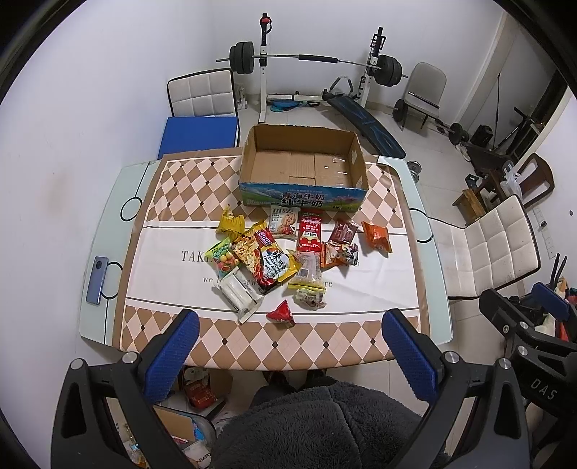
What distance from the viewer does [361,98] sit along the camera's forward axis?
1.783 meters

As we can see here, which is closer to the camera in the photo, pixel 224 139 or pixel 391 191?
pixel 391 191

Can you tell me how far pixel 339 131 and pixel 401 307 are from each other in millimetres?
525

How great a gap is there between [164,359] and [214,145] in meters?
1.137

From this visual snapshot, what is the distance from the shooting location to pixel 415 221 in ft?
1.918

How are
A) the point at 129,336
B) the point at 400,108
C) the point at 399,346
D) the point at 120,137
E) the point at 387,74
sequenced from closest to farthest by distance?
the point at 399,346
the point at 129,336
the point at 120,137
the point at 387,74
the point at 400,108

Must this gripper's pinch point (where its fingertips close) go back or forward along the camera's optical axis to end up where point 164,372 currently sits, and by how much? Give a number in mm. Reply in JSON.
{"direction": "back", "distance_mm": 54}

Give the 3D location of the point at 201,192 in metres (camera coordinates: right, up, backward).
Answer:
(-0.255, 0.151, -0.599)

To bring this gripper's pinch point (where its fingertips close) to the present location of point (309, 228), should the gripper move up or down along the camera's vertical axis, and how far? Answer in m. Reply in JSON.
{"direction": "up", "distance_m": 0.074}

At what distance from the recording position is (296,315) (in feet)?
1.527

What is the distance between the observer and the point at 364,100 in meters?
1.794

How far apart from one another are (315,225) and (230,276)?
0.242m

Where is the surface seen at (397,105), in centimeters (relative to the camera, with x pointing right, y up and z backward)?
(126.4, 161.9, -196.8)

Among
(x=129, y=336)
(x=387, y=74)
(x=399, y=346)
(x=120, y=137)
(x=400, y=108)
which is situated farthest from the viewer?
(x=400, y=108)

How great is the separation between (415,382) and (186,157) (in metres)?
0.803

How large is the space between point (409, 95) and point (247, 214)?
7.604 feet

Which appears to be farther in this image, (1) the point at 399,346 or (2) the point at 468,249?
(2) the point at 468,249

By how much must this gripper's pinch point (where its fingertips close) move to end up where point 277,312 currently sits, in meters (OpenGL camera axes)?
(-0.025, -0.113, -0.330)

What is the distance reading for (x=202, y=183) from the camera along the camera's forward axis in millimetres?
613

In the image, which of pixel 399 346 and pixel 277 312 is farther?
pixel 277 312

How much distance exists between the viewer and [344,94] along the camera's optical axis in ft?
6.134

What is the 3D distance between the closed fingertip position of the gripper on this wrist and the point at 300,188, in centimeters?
39.2

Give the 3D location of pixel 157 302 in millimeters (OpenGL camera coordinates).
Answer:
(-328, -147, -465)

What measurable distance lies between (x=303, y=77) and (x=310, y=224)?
2023 mm

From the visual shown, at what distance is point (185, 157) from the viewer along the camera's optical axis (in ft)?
2.170

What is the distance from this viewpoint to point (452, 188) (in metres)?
1.669

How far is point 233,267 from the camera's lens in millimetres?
504
